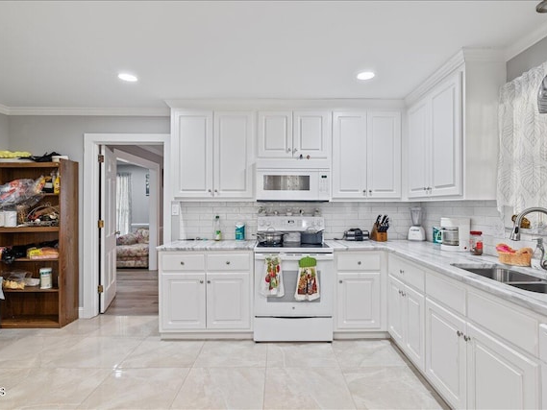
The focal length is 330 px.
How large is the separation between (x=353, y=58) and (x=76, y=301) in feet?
12.8

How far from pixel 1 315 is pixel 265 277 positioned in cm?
305

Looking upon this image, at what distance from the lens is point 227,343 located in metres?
3.16

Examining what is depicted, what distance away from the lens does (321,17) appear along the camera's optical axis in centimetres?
196

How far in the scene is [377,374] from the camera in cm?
251

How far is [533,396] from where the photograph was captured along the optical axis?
1324 millimetres

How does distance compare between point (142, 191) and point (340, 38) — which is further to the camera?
point (142, 191)

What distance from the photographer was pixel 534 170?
207cm

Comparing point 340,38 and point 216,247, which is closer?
point 340,38

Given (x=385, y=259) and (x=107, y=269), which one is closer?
(x=385, y=259)

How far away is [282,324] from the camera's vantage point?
311 centimetres

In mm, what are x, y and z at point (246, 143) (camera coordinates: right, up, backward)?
(-284, 653, -3511)

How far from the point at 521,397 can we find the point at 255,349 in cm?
207

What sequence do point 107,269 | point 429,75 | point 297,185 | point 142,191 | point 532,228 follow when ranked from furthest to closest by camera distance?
point 142,191 > point 107,269 > point 297,185 > point 429,75 > point 532,228

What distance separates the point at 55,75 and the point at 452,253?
365 centimetres

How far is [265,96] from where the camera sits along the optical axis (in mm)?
3391

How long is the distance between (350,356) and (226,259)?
141cm

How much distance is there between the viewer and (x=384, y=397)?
2220 mm

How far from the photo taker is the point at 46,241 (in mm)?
3872

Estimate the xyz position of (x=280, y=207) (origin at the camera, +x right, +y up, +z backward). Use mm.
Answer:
(80, -33, -3808)

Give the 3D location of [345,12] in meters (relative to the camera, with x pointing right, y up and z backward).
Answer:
(0.42, 1.12, -1.90)

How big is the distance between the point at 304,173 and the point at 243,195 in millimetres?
688

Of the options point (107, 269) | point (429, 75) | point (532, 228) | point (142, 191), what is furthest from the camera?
point (142, 191)
